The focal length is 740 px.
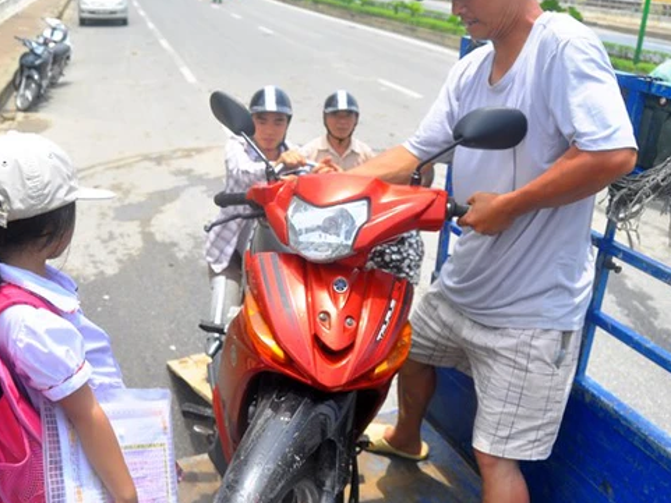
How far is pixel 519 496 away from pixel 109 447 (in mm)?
1200

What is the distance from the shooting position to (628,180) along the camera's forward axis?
2.15 metres

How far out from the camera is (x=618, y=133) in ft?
5.97

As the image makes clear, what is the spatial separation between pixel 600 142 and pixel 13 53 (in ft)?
48.2

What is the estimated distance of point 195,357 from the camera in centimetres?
371

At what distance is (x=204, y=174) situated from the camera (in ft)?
23.9

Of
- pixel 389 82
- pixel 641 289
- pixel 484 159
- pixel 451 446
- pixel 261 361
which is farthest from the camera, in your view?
pixel 389 82

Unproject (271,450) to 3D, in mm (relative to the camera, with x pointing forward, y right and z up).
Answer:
(1737, -151, -469)

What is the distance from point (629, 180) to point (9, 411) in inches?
67.9

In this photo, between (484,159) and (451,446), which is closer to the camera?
(484,159)

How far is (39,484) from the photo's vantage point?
1.55m

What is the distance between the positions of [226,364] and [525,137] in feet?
3.40

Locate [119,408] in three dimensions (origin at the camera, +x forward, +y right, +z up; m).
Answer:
(1.68, -0.50, -0.36)

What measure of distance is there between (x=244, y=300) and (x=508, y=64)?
39.1 inches

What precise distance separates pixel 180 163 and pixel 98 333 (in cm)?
609

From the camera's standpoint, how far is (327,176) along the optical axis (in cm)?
197

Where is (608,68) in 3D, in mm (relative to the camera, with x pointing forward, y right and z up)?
(1891, 685, 459)

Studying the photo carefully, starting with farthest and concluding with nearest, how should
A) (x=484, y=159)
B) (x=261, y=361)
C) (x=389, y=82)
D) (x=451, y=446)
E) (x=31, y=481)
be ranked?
1. (x=389, y=82)
2. (x=451, y=446)
3. (x=484, y=159)
4. (x=261, y=361)
5. (x=31, y=481)

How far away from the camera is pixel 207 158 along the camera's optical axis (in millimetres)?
7886

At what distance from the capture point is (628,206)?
214 cm

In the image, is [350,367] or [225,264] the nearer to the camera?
[350,367]

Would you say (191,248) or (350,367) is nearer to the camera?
(350,367)

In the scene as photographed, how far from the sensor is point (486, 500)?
7.13ft
